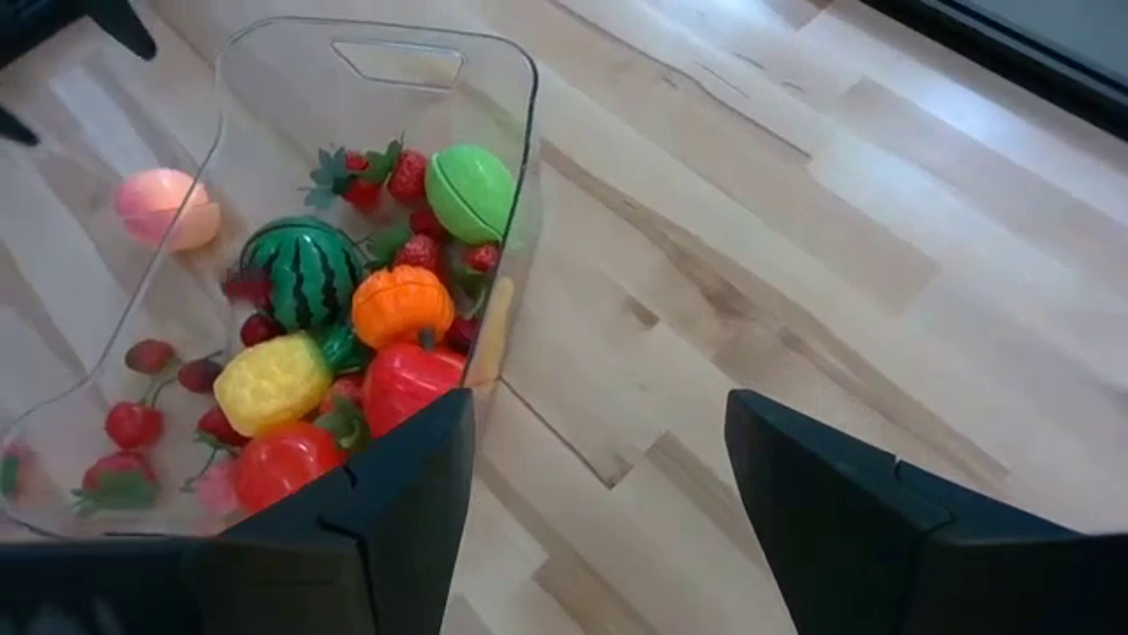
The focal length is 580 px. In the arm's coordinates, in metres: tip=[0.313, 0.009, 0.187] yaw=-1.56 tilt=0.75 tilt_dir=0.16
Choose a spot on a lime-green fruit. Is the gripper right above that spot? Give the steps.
Lime-green fruit: pixel (471, 187)
Going straight down, the gripper lands at: (636, 492)
Offset right in the picture: about -0.082 m
Offset up in the picture: about 0.158 m
Picture right, in the arm's axes = (cos(yaw), sin(yaw)) = (cos(-1.56), sin(-1.56)) = (0.011, -1.000)
Picture up, in the arm's axes = (-sin(yaw), cos(yaw)) = (1.000, 0.011)
Move = offset right * picture right + offset up * picture up = -0.082 * (0.011, -1.000) + 0.158 * (1.000, 0.011) = (0.157, 0.084) m
Goal = tip + move = (0.313, 0.009) + (0.157, 0.084) = (0.470, 0.093) m
Length of the move = sqrt(0.157^2 + 0.084^2) = 0.178 m
Lined up (within 0.02 m)? 0.178 >= 0.02, so no
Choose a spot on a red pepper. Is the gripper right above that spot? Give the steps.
Red pepper: pixel (413, 373)
Going straight down, the gripper lands at: (636, 492)
Offset right in the picture: about -0.099 m
Offset up in the picture: about 0.050 m
Picture right, in the arm's axes = (cos(yaw), sin(yaw)) = (cos(-1.56), sin(-1.56)) = (0.011, -1.000)
Picture up, in the arm's axes = (-sin(yaw), cos(yaw)) = (1.000, 0.011)
Move = offset right * picture right + offset up * picture up = -0.099 * (0.011, -1.000) + 0.050 * (1.000, 0.011) = (0.049, 0.100) m
Goal = tip + move = (0.313, 0.009) + (0.049, 0.100) = (0.362, 0.109) m
Length of the move = sqrt(0.049^2 + 0.100^2) = 0.111 m
Lined up (within 0.02 m)? 0.111 >= 0.02, so no
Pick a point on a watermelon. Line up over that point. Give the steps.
Watermelon: pixel (300, 249)
Going straight down, the gripper lands at: (636, 492)
Offset right in the picture: about -0.164 m
Offset up in the picture: about 0.116 m
Picture right, in the arm's axes = (cos(yaw), sin(yaw)) = (cos(-1.56), sin(-1.56)) = (0.011, -1.000)
Picture up, in the arm's axes = (-sin(yaw), cos(yaw)) = (1.000, 0.011)
Move = offset right * picture right + offset up * picture up = -0.164 * (0.011, -1.000) + 0.116 * (1.000, 0.011) = (0.114, 0.165) m
Goal = tip + move = (0.313, 0.009) + (0.114, 0.165) = (0.427, 0.174) m
Length of the move = sqrt(0.114^2 + 0.165^2) = 0.201 m
Already lined up (within 0.02 m)? 0.201 >= 0.02, so no
